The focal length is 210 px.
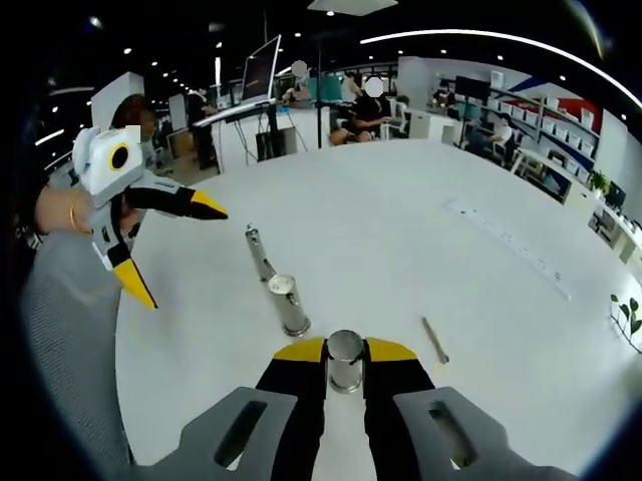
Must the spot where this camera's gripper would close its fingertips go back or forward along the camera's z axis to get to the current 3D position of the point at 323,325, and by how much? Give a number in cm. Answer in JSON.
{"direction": "forward", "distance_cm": 6.3}

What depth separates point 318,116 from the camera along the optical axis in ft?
5.331

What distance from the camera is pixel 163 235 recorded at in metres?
0.299

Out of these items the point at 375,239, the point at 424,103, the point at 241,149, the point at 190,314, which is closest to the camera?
the point at 190,314

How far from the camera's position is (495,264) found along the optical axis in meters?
0.240

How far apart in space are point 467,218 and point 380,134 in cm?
223.9

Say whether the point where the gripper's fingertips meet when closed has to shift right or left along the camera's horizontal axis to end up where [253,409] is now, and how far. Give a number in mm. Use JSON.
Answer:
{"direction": "left", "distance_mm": 28}

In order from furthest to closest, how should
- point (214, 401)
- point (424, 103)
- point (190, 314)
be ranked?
point (424, 103)
point (190, 314)
point (214, 401)

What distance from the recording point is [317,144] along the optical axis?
202.9cm

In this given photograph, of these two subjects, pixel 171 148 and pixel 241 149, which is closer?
pixel 241 149

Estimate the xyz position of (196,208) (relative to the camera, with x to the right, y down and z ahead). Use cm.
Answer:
(-15.3, -3.9, 19.8)

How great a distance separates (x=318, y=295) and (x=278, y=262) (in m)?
0.071

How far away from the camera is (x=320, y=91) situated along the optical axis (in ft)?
4.851

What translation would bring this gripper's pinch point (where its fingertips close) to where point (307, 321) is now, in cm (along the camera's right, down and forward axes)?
(-2.9, 0.8, 5.9)

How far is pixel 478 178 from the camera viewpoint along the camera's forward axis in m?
0.498

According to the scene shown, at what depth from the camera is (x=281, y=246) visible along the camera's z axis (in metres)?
0.276

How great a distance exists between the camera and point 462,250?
26.4 cm

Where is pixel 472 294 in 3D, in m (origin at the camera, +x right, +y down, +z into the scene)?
(0.161, 0.058, 0.205)

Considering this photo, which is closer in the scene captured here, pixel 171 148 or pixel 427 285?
pixel 427 285

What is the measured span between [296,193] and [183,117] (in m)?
4.760

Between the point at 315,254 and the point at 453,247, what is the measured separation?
0.635 ft

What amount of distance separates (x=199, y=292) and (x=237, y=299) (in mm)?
56

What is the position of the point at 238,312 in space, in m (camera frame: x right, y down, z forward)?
(-0.099, 0.070, 0.196)

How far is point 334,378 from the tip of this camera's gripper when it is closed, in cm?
3.2

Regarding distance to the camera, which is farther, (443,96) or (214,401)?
(443,96)

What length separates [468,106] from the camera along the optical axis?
256.9 centimetres

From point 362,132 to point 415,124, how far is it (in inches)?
58.96
